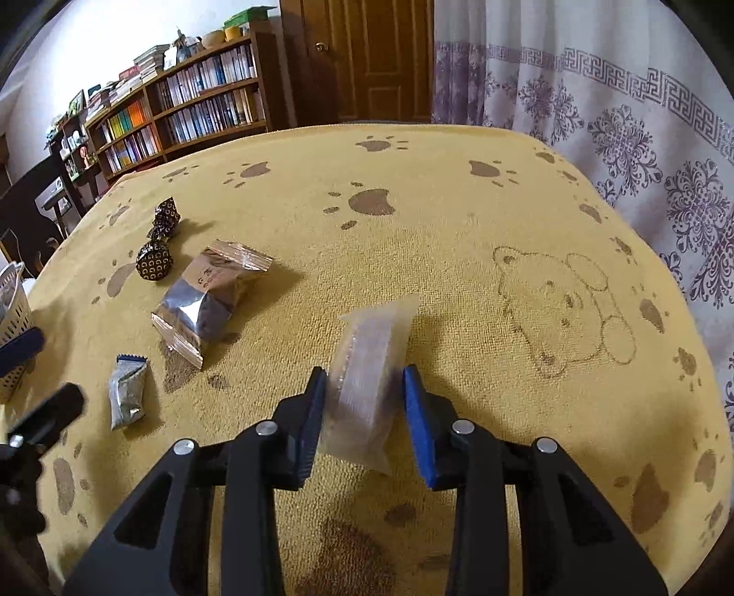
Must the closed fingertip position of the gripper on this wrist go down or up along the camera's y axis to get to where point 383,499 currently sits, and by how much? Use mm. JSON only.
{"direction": "down", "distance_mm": 44}

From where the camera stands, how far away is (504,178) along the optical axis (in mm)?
252

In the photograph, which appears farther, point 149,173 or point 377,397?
point 149,173

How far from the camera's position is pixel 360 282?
16.8cm

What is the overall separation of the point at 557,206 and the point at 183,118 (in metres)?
1.926

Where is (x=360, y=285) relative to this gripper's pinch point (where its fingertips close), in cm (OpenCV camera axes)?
(-0.4, -4.6, 3.7)

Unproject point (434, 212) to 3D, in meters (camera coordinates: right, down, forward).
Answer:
(0.055, -0.071, 0.212)

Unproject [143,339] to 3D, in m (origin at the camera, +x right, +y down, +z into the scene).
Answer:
(-0.153, 0.026, 0.150)

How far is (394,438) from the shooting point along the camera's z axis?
111 millimetres

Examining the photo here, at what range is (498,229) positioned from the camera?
19.6 centimetres

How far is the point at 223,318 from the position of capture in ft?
0.486

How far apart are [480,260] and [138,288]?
0.879ft

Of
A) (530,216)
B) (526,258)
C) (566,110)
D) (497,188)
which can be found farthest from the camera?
(566,110)

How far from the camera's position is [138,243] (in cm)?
22.4

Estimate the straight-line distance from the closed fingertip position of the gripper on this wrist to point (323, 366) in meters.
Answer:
0.023

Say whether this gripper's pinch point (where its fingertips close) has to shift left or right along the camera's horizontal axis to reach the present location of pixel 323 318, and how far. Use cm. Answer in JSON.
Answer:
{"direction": "left", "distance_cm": 2.4}

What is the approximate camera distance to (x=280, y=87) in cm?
117.8

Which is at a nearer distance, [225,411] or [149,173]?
[225,411]

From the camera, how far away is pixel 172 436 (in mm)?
110

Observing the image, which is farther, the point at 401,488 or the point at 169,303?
the point at 169,303

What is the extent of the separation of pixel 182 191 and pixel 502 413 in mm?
393

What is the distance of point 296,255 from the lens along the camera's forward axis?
18.8 centimetres

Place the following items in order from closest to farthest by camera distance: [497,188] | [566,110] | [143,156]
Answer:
1. [497,188]
2. [566,110]
3. [143,156]

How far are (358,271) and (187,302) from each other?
10.8 centimetres

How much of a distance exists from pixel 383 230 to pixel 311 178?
0.384ft

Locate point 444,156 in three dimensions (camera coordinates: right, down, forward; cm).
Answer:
(9.2, -16.8, 28.5)

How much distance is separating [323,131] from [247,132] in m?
1.429
